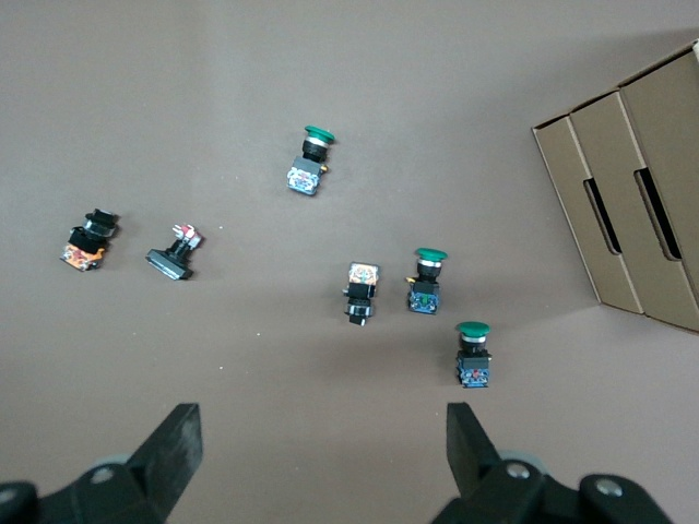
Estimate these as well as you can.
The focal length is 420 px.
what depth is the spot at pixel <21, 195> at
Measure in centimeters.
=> roughly 53 cm
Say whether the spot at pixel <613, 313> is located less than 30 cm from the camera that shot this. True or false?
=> false
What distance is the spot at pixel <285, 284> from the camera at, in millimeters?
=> roughly 541 mm
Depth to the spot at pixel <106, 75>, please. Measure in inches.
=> roughly 20 in
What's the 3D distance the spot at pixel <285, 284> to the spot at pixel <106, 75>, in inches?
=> roughly 13 in
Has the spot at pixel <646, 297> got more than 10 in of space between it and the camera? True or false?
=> true
